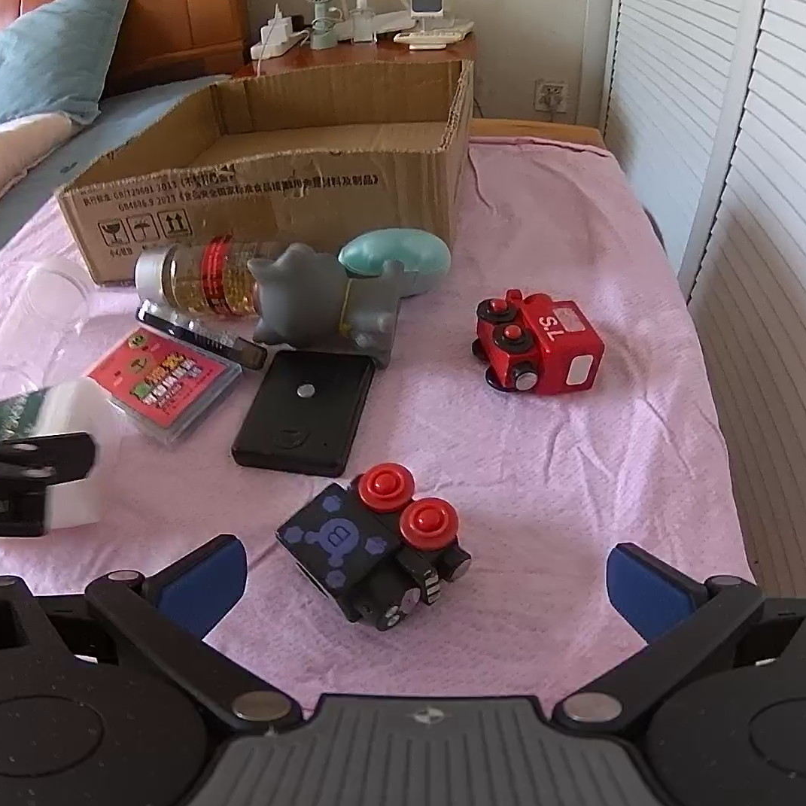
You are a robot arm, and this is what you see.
Q: If the robot shifts sideways to the camera's right, does it go toward or away from the red toy train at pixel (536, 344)?
A: toward
Q: Which side of the frame, left or right, holds the red toy train?
A: right
